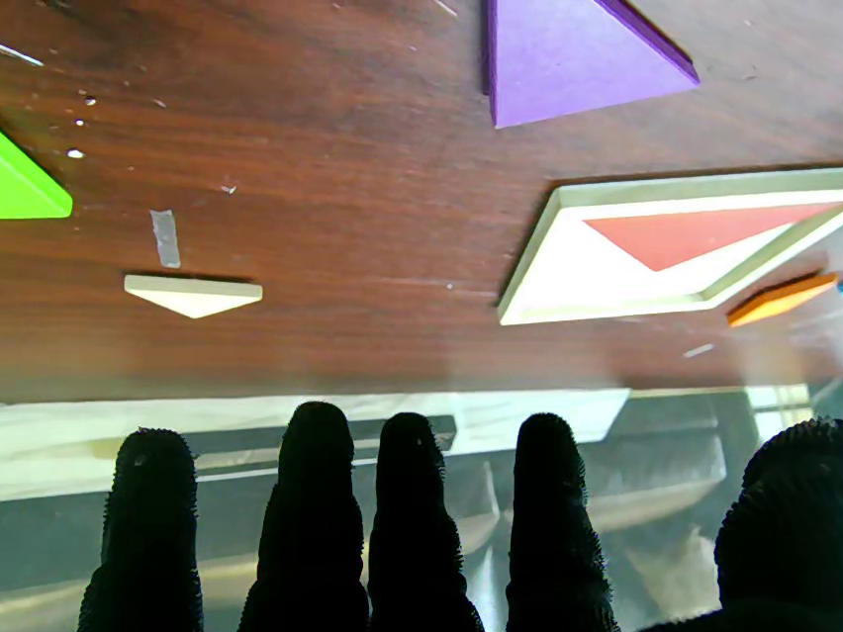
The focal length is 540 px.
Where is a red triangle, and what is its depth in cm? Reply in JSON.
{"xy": [667, 238], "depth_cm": 27.6}
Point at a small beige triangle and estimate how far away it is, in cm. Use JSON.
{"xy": [196, 298], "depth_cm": 29.8}
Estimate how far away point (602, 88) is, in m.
0.170
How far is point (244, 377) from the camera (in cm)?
51.4
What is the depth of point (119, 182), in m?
0.208
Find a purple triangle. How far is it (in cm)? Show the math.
Pixel: (583, 57)
Edge pixels: (490, 65), (658, 31)
Size in pixels = √((658 - 490)² + (65 - 31)²) = 171 px
Actual size ≈ 5.0 cm
Depth = focal length · actual size / size in pixels = 540 · 5.0 / 171 = 15.8 cm
